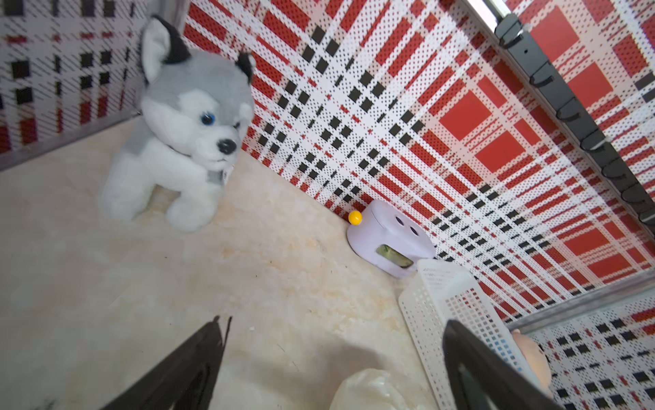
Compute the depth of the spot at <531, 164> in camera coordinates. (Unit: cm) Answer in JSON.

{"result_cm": 49.5}

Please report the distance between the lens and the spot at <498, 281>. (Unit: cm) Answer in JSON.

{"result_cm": 71.2}

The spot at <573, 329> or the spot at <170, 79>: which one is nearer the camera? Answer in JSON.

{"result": "spot at <170, 79>"}

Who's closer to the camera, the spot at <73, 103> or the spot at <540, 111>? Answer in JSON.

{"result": "spot at <73, 103>"}

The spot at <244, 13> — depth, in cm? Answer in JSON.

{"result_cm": 39.8}

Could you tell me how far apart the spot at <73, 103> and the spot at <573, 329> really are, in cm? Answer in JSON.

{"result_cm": 126.5}

